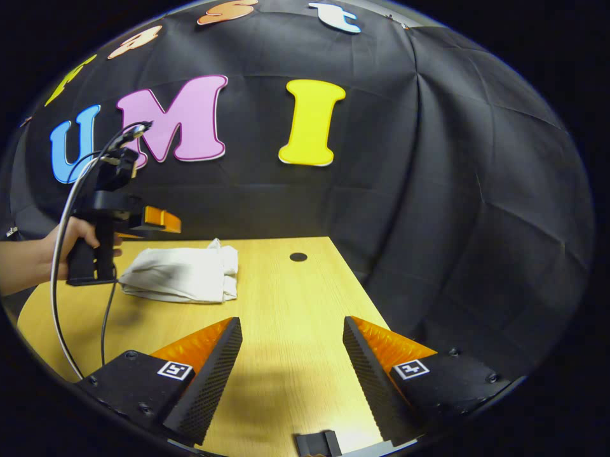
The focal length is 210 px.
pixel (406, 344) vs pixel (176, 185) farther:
Pixel (176, 185)
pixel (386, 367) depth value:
7 centimetres
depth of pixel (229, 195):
55 centimetres
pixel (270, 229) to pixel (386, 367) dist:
59 centimetres
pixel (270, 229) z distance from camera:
63 centimetres
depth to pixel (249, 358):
26 centimetres
